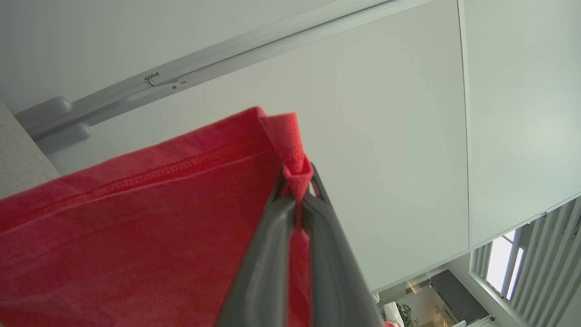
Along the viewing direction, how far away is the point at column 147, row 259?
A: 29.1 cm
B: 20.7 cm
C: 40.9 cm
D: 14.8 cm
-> D: 14.8 cm
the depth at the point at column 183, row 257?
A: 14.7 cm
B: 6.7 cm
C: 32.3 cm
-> A: 14.7 cm
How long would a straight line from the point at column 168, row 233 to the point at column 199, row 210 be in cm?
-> 2.7 cm.
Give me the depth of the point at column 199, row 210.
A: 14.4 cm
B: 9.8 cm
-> A: 14.4 cm
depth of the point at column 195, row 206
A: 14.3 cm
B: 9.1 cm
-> A: 14.3 cm
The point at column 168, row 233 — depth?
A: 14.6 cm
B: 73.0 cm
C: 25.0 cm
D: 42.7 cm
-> A: 14.6 cm
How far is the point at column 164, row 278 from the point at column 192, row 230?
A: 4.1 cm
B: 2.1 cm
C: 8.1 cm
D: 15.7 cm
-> A: 4.1 cm
